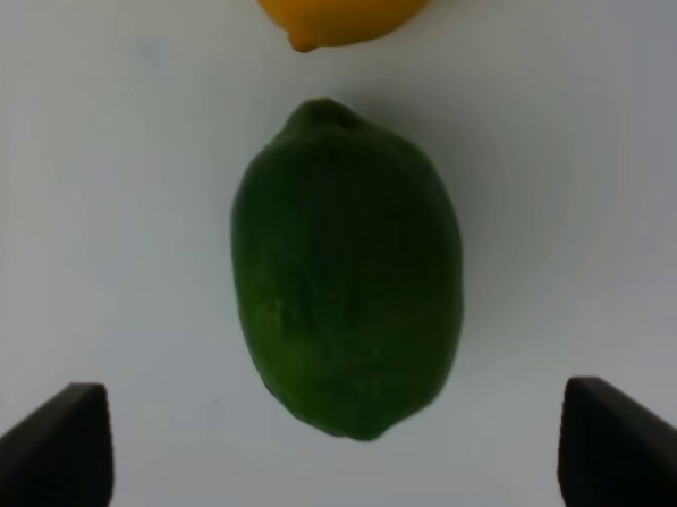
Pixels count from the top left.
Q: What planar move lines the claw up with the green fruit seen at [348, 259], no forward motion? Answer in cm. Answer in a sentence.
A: Translate 0.4 centimeters to the right and 0.8 centimeters up.
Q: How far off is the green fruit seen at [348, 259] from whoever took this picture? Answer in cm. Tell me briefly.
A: Depth: 16.4 centimeters.
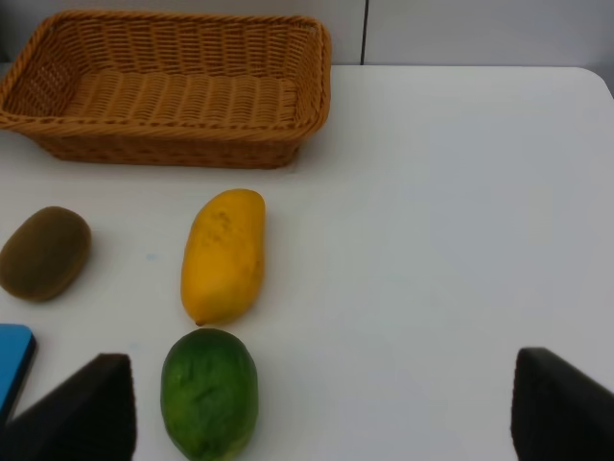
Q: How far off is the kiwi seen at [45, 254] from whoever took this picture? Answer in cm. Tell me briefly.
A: Depth: 42.8 centimeters.
